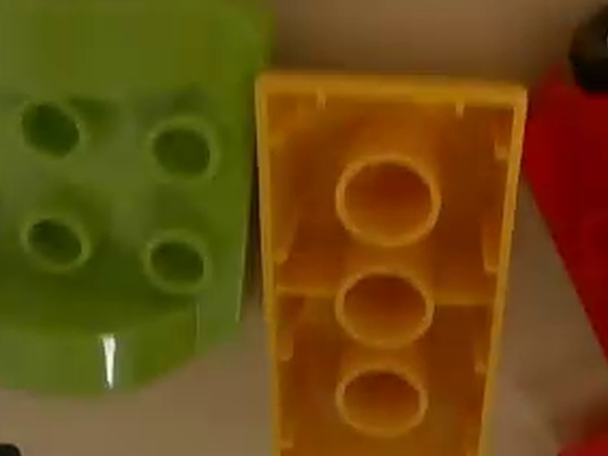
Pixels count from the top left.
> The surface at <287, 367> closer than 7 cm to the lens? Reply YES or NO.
NO.
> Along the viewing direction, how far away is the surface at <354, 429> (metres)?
The surface at <354, 429> sits about 0.131 m away.
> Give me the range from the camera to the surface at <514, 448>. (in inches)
Somewhere near 6.0 in.
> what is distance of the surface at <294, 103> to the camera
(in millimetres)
Roughly 104 mm from the viewpoint.
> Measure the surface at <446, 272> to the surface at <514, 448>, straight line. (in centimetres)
5.6 cm
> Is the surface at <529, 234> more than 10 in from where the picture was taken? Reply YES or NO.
NO.
